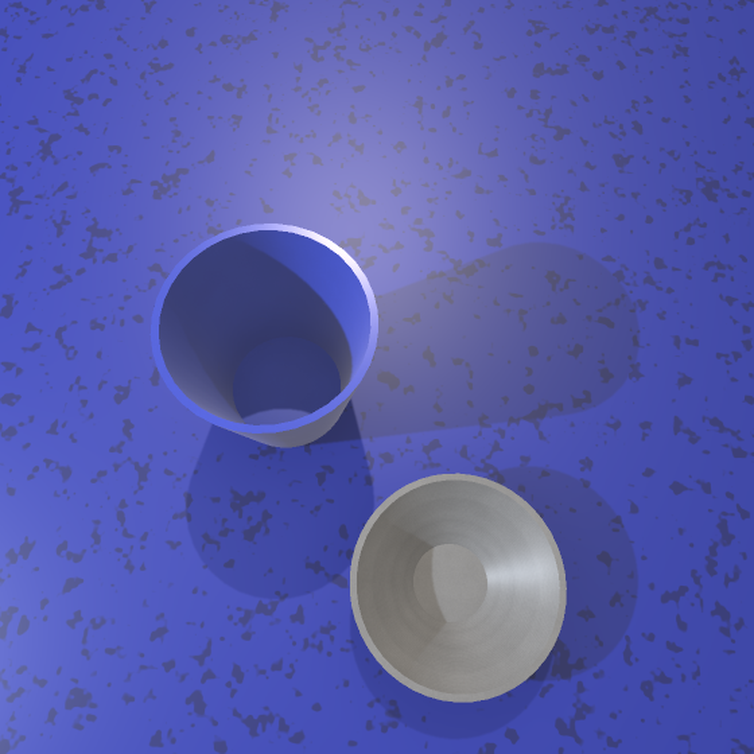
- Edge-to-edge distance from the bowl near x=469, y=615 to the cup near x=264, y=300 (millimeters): 41 millimetres
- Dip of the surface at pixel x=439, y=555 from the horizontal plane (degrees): 0°
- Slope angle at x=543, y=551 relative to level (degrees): 44°
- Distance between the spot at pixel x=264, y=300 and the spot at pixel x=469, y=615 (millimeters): 172 millimetres
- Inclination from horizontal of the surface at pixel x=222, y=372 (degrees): 81°
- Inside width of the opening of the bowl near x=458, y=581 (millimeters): 87 millimetres
